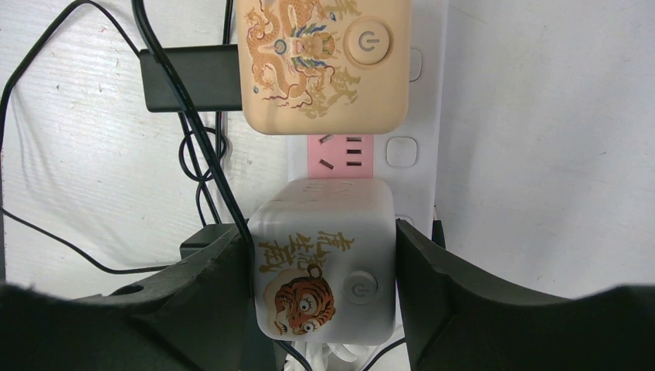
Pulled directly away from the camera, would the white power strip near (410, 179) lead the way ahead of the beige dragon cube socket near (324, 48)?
Yes
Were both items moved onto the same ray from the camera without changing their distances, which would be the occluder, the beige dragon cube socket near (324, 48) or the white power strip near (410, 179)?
The beige dragon cube socket
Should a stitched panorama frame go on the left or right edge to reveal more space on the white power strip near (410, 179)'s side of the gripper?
Right
